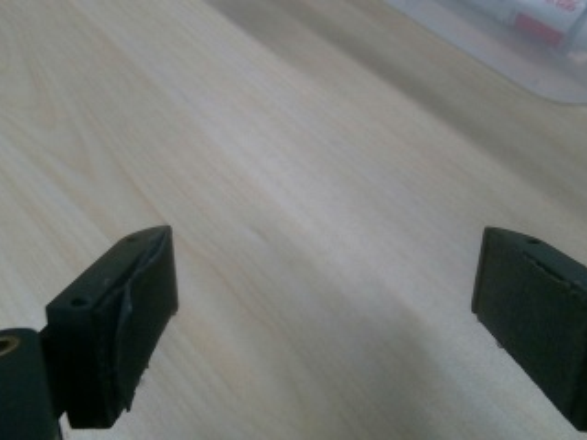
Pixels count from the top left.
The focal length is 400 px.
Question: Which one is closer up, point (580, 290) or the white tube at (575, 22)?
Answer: point (580, 290)

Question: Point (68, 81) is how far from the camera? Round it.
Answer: 18 cm

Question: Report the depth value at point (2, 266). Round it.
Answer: 15 cm

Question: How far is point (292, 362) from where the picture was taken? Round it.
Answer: 13 cm

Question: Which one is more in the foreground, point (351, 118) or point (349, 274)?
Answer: point (349, 274)

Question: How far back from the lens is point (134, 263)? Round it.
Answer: 8 cm

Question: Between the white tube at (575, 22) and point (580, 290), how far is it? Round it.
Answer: 14 cm

